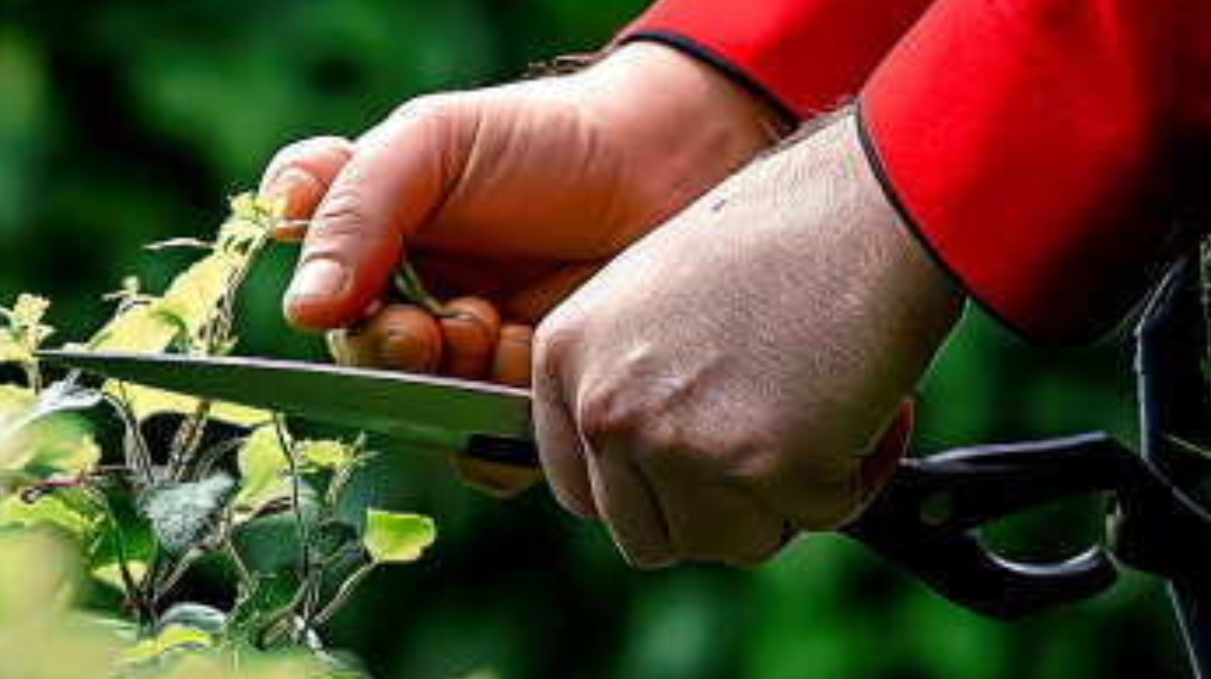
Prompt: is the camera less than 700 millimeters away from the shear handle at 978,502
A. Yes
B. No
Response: B

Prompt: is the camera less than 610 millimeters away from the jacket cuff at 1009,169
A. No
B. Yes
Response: A

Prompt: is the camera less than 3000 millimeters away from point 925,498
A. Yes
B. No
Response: A

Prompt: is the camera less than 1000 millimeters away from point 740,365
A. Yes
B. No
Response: B

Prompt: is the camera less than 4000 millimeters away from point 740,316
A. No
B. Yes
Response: B

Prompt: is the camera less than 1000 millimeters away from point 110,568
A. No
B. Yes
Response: A

